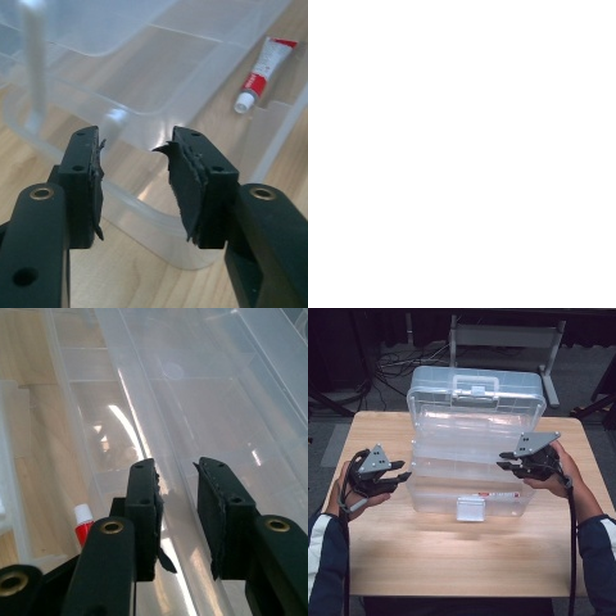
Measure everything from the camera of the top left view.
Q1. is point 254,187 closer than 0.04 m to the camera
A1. No

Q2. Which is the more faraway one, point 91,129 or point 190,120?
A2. point 190,120

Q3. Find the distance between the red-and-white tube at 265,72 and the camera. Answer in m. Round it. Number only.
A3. 0.31

